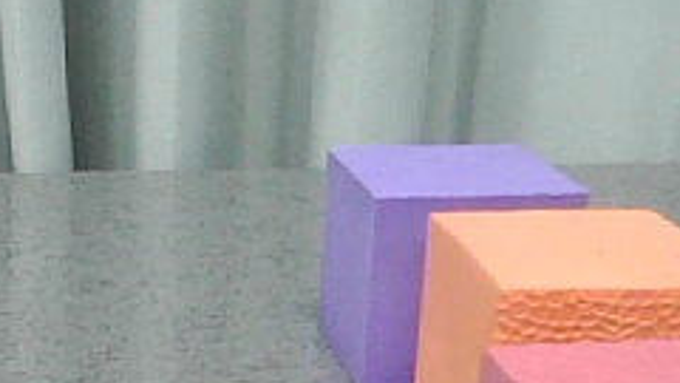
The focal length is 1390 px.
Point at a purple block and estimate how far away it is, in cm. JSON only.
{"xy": [389, 191], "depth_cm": 38.8}
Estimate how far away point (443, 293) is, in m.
0.356
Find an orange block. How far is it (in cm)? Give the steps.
Position in the image: (528, 276)
Opposite edges: (415, 375), (675, 224)
Span in the image = √((675 − 415)² + (375 − 224)²) = 301 px
Real span ≈ 7.5 cm
Distance from the camera = focal length × real span / span in the image = 1390 × 7.5 / 301 = 34.6 cm
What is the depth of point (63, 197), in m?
0.599
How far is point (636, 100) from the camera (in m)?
0.651
